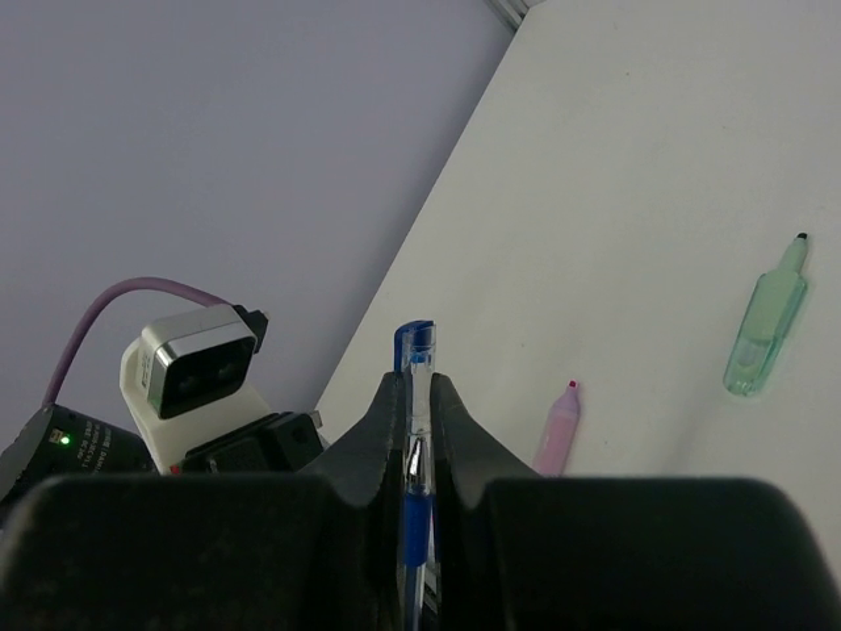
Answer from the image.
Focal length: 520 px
Seen from the camera, the pink pen at (561, 421) lies at a depth of 0.401 m.
End to end, the pale green pen at (781, 288) spans about 0.118 m.
